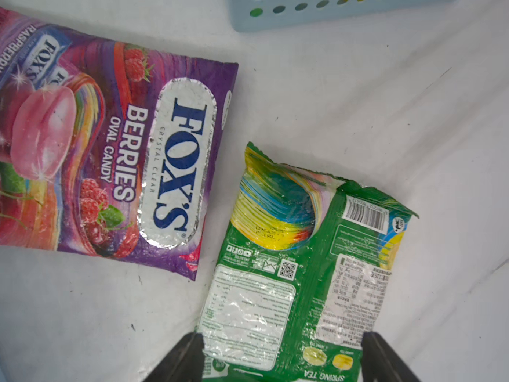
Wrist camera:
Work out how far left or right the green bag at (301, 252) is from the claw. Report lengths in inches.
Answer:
right 0.5 inches
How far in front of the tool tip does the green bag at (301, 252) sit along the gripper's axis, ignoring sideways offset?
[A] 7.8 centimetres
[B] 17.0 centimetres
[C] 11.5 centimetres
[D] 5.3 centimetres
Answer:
[A]
